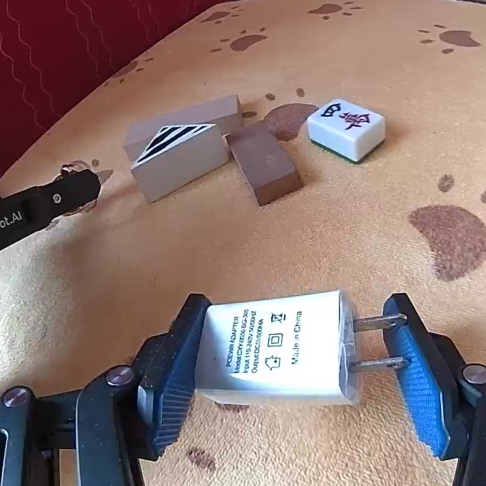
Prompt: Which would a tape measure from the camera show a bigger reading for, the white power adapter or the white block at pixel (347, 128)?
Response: the white block

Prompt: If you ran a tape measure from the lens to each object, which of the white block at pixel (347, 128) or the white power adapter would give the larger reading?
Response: the white block

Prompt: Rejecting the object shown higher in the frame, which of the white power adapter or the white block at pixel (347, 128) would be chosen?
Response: the white power adapter

